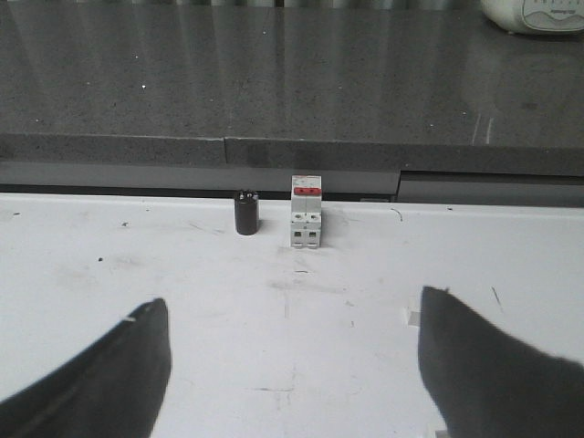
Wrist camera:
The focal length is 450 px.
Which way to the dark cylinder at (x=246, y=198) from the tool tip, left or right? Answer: left
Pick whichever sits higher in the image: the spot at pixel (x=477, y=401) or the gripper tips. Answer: the gripper tips
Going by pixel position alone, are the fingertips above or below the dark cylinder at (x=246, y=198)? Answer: below
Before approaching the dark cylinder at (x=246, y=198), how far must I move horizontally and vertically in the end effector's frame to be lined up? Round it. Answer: 6 cm to the left; 11 cm down
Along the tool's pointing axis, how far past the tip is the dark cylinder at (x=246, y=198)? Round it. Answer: 41 cm
